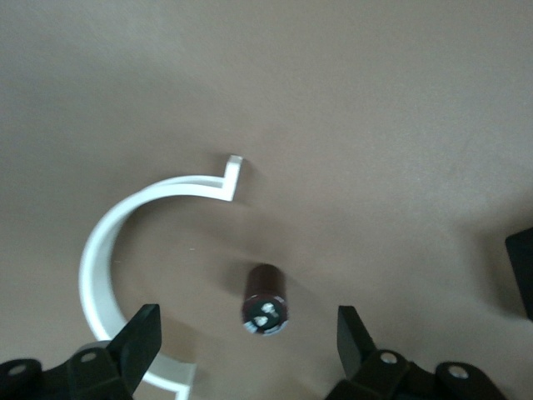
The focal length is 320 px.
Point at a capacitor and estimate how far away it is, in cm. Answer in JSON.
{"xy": [265, 314], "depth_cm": 19.7}
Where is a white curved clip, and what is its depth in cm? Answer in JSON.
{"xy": [169, 374], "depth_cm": 24.5}
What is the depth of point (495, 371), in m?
0.26
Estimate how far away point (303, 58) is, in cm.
20.8
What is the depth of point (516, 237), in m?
0.23
